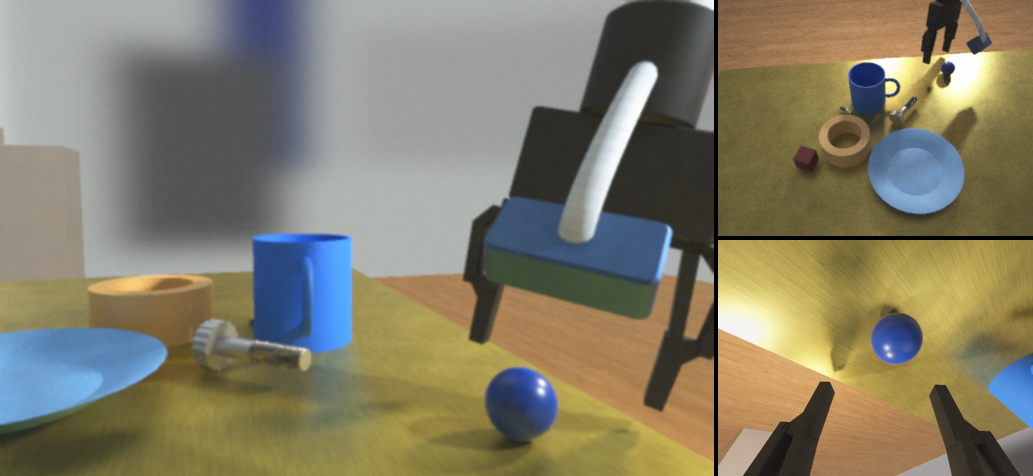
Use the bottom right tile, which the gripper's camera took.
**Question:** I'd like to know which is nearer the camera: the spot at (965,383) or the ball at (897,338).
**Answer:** ball at (897,338)

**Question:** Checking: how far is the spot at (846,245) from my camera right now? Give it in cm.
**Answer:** 7.3

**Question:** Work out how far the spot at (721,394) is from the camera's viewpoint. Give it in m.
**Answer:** 0.995

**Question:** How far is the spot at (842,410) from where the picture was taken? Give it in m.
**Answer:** 1.415

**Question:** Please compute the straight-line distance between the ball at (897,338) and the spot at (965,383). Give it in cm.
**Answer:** 17.7

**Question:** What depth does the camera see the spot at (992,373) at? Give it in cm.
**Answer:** 18.1

